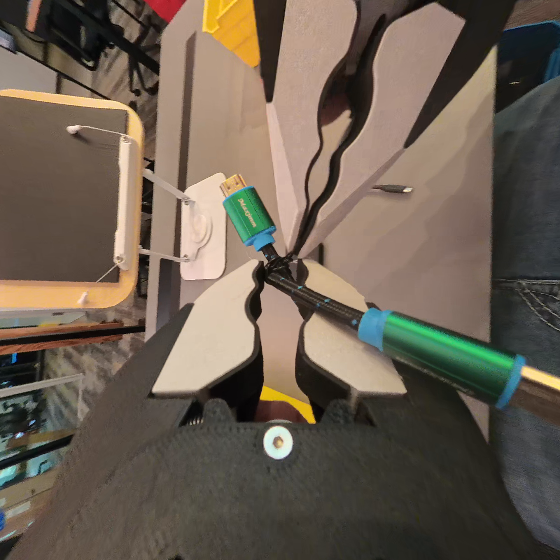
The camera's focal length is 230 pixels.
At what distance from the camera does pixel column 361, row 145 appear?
9.6cm.
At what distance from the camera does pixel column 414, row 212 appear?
27.4cm.
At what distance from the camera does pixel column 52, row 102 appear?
37.4cm.
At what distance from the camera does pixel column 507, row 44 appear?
57.2cm.
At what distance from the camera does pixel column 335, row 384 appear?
6.4cm.
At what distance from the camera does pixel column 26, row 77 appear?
414.8cm.
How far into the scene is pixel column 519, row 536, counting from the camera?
4.1cm.
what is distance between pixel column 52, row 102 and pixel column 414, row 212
56.6cm.
